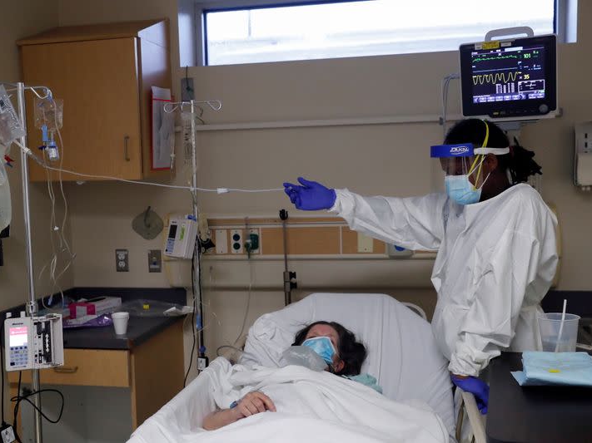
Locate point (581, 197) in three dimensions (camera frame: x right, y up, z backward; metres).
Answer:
(1.29, 0.11, -2.88)

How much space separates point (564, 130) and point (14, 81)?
2.49 m

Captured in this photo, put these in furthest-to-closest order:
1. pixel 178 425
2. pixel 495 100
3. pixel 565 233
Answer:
pixel 565 233
pixel 495 100
pixel 178 425

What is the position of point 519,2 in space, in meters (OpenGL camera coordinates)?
(1.08, 1.06, -3.08)

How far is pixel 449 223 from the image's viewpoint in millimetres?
2355

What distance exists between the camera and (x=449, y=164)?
7.02ft

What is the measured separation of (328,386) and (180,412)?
0.48 m

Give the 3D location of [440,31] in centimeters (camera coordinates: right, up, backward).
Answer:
(71, 94, -314)

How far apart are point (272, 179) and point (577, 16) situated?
5.10 ft

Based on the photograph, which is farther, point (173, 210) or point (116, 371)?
point (173, 210)

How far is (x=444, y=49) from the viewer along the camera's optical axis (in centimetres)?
312

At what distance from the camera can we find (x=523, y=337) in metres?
2.11

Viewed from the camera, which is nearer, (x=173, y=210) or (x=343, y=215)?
(x=343, y=215)

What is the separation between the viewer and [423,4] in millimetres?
3165

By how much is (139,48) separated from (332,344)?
1533 millimetres

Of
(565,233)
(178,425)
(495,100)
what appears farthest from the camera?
(565,233)

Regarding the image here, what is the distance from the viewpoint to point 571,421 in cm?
124

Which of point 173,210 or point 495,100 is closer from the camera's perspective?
point 495,100

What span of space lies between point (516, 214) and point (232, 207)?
155 cm

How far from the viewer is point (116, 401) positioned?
3.24m

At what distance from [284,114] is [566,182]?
1.34 meters

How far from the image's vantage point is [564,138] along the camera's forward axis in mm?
2875

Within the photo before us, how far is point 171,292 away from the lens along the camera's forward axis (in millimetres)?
3207
